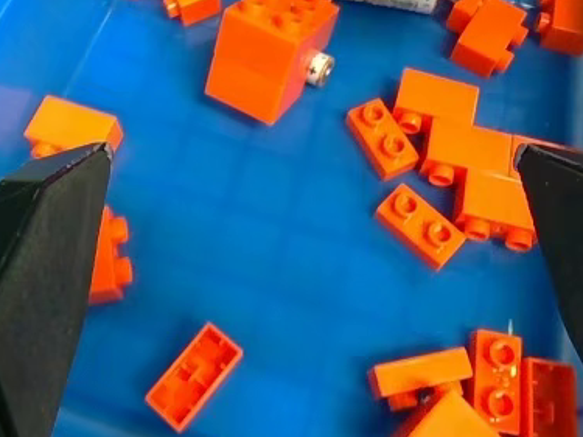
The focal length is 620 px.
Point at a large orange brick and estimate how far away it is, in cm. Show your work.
Location: (269, 44)
Edges: (220, 23), (310, 66)
Size in the image = sqrt((310 - 220)**2 + (66 - 23)**2) = 100 px
Physical size ~ 3.6 cm
Depth = focal length * physical size / size in the image = 620 * 3.6 / 100 = 22.3 cm
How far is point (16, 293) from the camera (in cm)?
6.6
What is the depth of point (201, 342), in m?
0.188
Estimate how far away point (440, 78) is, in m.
0.227
